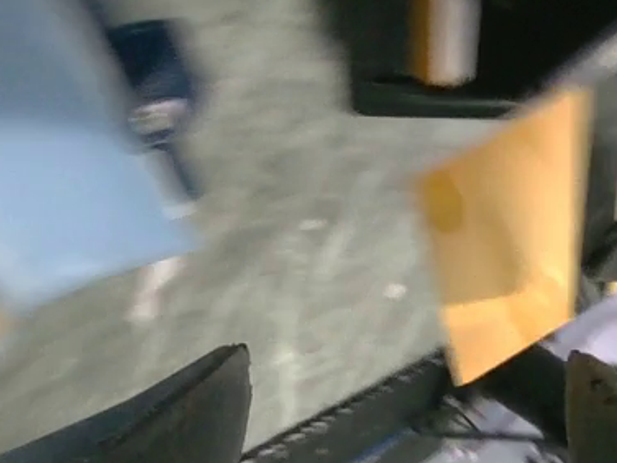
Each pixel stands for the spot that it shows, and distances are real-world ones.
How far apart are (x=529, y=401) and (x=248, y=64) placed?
1.328 ft

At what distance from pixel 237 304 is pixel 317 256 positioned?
0.160 feet

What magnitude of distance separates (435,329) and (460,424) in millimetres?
128

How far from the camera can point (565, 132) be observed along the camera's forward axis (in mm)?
126

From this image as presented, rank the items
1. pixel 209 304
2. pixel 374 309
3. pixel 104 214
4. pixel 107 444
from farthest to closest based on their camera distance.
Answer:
1. pixel 374 309
2. pixel 209 304
3. pixel 104 214
4. pixel 107 444

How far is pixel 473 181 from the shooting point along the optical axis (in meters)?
0.123

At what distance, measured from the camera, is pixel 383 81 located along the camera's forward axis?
0.848 feet

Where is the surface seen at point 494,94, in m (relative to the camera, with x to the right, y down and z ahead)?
(0.069, -0.051, 0.258)

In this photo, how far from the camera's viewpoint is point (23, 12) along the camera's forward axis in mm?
176

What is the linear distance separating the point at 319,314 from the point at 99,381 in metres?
0.123

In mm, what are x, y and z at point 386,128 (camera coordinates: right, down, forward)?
(38, -49, 340)

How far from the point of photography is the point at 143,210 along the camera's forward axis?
0.216 metres

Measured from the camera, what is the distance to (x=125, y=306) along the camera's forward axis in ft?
0.910

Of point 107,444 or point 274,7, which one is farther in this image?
point 274,7

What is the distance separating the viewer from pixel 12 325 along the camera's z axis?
22.7 centimetres

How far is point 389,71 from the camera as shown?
25.9cm

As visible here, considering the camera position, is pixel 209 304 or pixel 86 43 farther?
pixel 209 304

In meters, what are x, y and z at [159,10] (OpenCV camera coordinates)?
(-0.044, -0.067, 0.232)

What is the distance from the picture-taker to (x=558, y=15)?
0.303 metres

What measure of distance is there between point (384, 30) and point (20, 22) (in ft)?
0.390

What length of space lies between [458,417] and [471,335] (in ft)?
1.439

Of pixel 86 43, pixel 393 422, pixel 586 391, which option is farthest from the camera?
pixel 393 422

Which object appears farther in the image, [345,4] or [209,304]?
[209,304]
